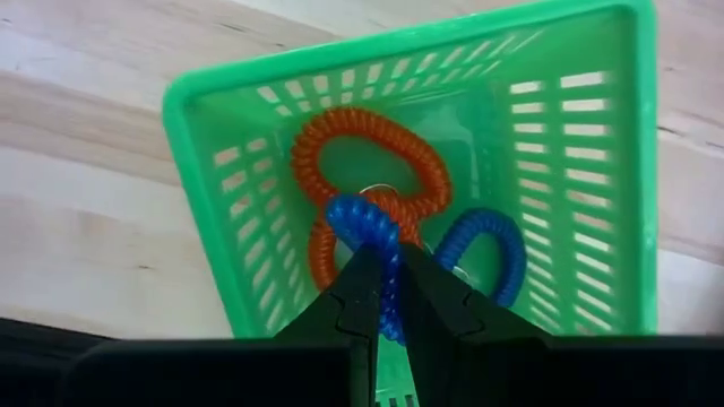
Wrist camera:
Of the point at (462, 200) and the green tray at (227, 266), the one sitting further away is the point at (462, 200).
Of the point at (337, 283) and the point at (70, 189), the one in front from the camera's view is the point at (337, 283).
From the green tray at (227, 266) to the point at (226, 20) it is 89 millimeters.
The point at (272, 119) is at a depth of 127 millimeters.
Between the point at (371, 147) and the point at (276, 289), the object deeper in the scene is the point at (371, 147).
Seen from the camera, the point at (226, 20) lies at a depth of 129 millimeters.
